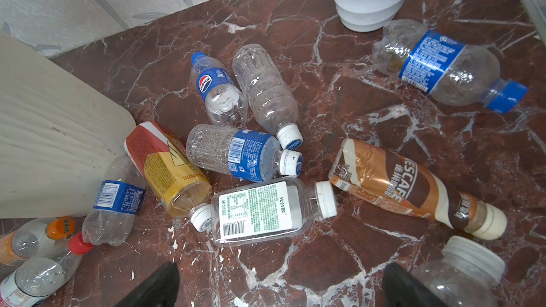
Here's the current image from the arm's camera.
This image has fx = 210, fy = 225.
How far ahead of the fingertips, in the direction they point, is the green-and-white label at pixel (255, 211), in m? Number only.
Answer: 0.138
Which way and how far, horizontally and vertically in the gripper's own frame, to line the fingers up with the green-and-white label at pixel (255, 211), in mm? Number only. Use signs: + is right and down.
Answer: [-25, 88]
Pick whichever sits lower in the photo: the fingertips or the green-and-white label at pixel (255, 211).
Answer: the fingertips
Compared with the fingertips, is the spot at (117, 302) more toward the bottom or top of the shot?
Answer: bottom
